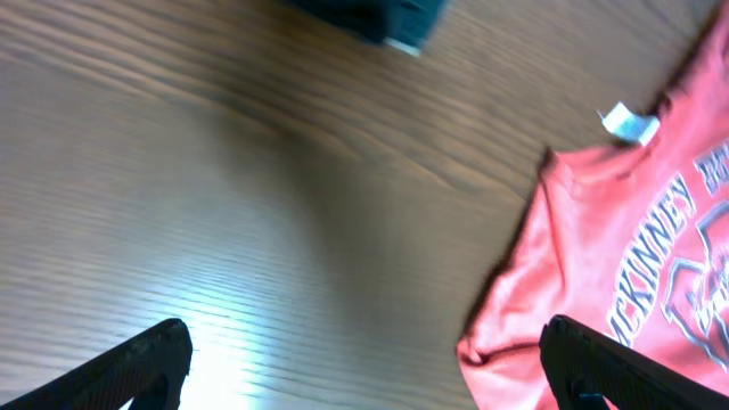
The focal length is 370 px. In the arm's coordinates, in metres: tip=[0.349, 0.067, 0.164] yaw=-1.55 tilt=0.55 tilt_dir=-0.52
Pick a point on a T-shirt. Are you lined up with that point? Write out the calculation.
T-shirt: pixel (619, 261)
Where the gripper would land: (290, 253)
Offset right in the image ~ 0.304 m
Offset up in the image ~ -0.016 m
Image right, in the arm's axes = (cos(yaw), sin(yaw)) = (cos(-1.55), sin(-1.55)) = (0.021, -1.000)
Image up, in the arm's axes = (-sin(yaw), cos(yaw)) = (1.000, 0.021)
Move = offset right * image right + offset up * image up = 0.304 * (0.021, -1.000) + (-0.016) * (1.000, 0.021) = (-0.010, -0.304) m
Goal = tip + move = (0.349, 0.067) + (-0.010, -0.304) = (0.339, -0.237) m
Distance to move = sqrt((-0.010)**2 + (-0.304)**2) = 0.304 m
Lined up (within 0.02 m)? 0.304 >= 0.02, so no
